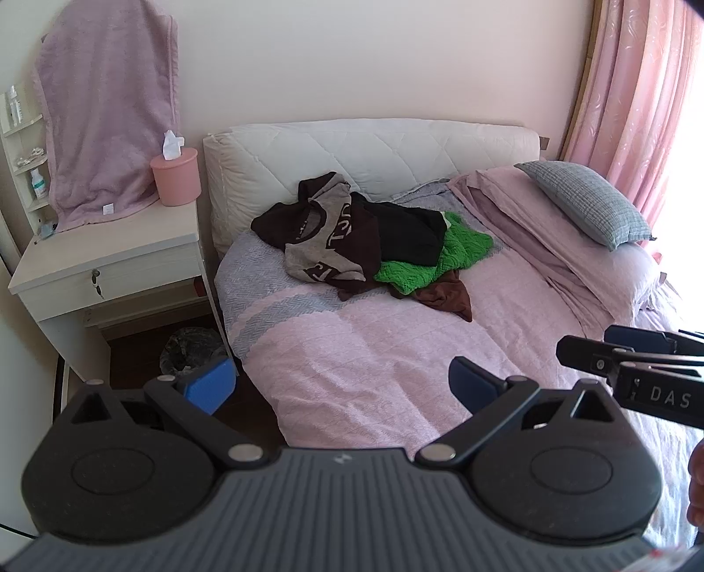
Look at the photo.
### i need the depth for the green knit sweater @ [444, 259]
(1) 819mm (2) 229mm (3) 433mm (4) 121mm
1

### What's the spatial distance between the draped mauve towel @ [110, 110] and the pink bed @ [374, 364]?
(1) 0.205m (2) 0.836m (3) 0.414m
2

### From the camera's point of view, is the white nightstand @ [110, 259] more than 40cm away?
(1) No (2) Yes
2

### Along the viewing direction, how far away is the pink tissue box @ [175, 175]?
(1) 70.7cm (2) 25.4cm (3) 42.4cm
1

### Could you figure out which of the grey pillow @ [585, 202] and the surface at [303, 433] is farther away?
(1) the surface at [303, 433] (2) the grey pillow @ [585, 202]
2

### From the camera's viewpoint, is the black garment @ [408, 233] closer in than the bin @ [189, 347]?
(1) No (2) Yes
2

